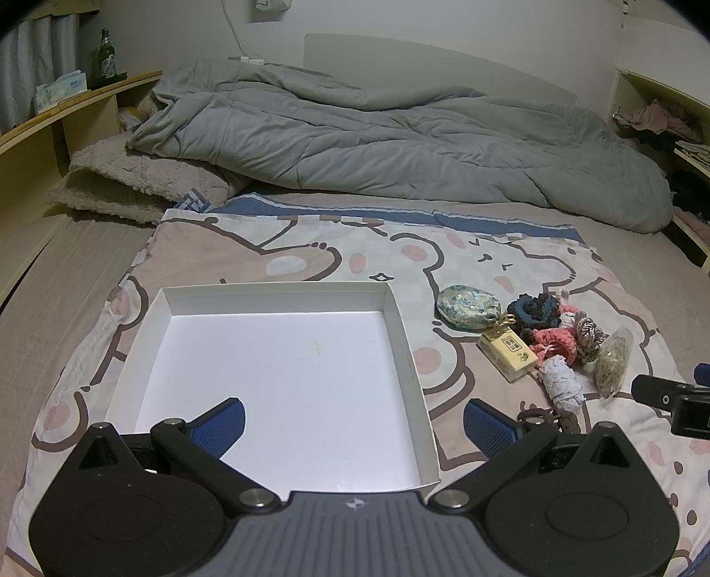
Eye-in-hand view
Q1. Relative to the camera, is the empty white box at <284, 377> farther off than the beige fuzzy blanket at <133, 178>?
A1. No.

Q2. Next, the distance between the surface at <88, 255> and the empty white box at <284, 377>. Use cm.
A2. Around 52.0 centimeters.

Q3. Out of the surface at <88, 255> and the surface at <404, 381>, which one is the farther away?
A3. The surface at <88, 255>.

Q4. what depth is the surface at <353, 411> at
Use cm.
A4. Around 34.8 centimeters.

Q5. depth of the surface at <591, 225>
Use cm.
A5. Around 76.8 centimeters.

